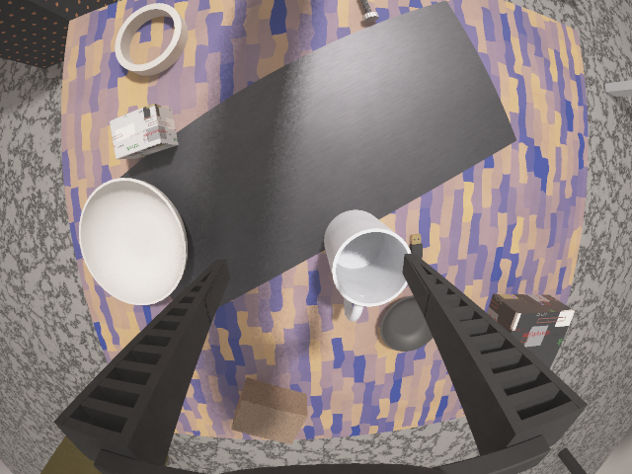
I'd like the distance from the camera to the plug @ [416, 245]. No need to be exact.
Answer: 36 centimetres.
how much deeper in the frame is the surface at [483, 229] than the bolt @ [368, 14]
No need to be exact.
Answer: 9 centimetres.
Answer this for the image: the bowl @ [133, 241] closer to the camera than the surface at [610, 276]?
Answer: Yes.
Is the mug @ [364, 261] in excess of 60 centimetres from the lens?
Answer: No.
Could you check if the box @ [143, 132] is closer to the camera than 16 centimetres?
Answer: No.
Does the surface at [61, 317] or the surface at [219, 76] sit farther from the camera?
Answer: The surface at [61, 317].
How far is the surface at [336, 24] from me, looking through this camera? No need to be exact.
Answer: 30 centimetres.
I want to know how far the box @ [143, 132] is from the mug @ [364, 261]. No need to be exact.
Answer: 30 centimetres.
